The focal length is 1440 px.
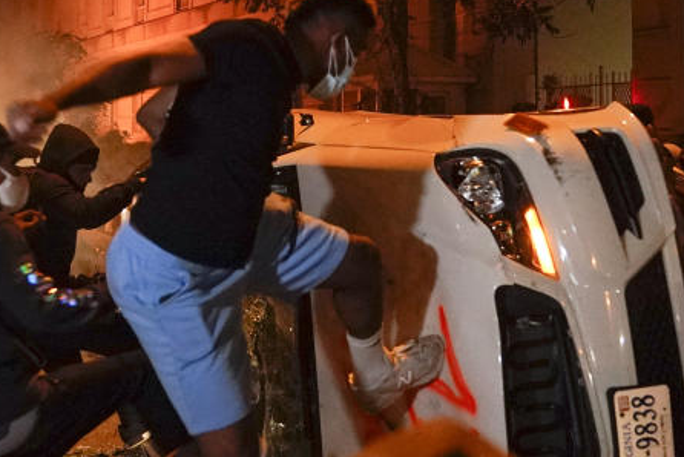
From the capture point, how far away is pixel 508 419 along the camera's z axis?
12.3 ft

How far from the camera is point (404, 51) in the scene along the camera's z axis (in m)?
16.3

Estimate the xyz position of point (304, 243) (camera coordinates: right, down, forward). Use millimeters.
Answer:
(-100, 40, 3890)

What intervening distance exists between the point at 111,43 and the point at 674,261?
42541mm

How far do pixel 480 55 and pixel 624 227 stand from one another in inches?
769

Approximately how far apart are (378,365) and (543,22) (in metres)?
12.9

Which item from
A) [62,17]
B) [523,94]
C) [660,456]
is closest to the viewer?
[660,456]

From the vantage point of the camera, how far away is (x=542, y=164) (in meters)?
3.76

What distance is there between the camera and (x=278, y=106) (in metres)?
3.66

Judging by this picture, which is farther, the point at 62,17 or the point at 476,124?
the point at 62,17

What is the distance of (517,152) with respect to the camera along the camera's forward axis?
381 cm

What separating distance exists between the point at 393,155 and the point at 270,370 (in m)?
1.37

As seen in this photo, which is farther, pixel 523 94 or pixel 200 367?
pixel 523 94

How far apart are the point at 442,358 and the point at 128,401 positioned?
956mm

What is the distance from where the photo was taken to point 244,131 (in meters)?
3.61

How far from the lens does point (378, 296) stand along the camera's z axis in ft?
13.1

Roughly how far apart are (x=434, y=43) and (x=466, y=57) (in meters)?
1.02

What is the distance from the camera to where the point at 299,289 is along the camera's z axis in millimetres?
3931

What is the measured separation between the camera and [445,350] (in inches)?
155

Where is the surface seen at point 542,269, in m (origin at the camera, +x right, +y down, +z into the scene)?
(0.52, 0.11, 3.71)

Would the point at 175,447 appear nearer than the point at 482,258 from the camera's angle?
No

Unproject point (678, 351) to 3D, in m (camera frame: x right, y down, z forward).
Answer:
(0.87, 0.32, 3.68)

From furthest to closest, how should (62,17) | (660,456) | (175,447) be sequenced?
(62,17) → (175,447) → (660,456)
